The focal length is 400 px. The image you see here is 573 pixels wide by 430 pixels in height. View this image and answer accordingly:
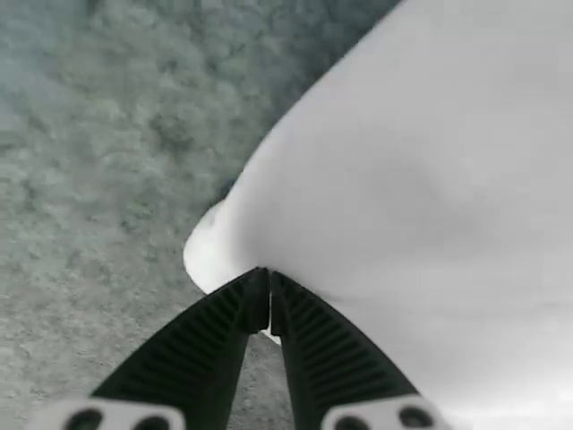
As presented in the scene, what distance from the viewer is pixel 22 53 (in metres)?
0.10

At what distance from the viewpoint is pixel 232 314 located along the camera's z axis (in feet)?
0.35

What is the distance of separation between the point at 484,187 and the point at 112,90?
0.325 ft

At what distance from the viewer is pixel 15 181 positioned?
0.418 ft

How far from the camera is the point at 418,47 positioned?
87mm

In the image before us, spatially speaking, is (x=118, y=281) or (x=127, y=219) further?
(x=118, y=281)

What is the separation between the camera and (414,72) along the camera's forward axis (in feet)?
0.30

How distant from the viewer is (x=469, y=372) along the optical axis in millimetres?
149

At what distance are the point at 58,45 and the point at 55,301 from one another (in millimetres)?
113

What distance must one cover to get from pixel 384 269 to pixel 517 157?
47mm

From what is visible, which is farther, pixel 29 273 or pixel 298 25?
pixel 29 273

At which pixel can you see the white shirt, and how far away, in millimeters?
(430,179), 105 millimeters

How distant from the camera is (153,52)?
0.310 ft

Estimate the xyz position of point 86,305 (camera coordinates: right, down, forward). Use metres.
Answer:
(-0.086, 0.037, 0.167)

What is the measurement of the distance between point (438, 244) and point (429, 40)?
0.06 metres

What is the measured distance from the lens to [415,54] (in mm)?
88

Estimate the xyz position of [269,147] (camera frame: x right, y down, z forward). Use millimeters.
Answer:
(-7, -18, 107)

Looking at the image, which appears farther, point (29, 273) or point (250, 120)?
point (29, 273)
